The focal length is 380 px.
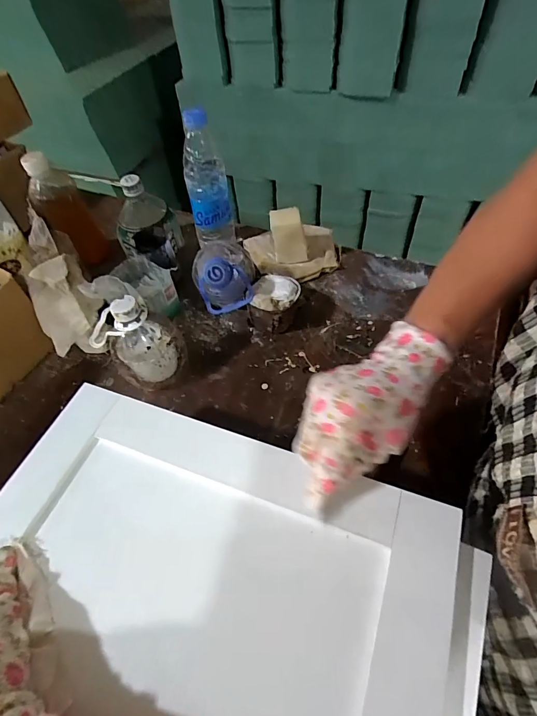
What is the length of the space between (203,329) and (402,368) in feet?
1.07

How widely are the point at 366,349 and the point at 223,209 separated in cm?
31.4

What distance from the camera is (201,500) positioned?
303 millimetres

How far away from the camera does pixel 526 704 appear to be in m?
0.27

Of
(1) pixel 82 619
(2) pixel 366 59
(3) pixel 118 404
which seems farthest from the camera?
(2) pixel 366 59

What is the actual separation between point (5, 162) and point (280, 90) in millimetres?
632

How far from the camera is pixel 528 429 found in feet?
0.74

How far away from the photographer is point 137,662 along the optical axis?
24.8 cm

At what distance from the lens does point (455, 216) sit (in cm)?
101.0

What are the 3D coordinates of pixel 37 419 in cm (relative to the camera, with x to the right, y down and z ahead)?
(-29.2, 7.7, 47.6)

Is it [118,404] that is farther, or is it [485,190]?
[485,190]

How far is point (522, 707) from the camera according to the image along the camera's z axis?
0.27 metres

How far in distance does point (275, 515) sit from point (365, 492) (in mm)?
72

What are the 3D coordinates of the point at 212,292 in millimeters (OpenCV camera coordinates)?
(-76, -87, 508)

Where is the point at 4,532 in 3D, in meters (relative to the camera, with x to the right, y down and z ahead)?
(-0.205, 0.135, 0.293)

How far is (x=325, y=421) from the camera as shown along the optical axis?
0.27 meters

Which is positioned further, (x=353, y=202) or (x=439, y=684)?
(x=353, y=202)

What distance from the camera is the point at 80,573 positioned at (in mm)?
283

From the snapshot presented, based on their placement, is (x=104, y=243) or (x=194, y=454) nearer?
(x=194, y=454)

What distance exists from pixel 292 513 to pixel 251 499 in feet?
0.11

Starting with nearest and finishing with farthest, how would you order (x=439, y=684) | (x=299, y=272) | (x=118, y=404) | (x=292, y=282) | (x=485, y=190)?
1. (x=439, y=684)
2. (x=118, y=404)
3. (x=292, y=282)
4. (x=299, y=272)
5. (x=485, y=190)

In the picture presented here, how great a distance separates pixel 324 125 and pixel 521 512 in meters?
0.95

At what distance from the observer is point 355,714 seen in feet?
0.74
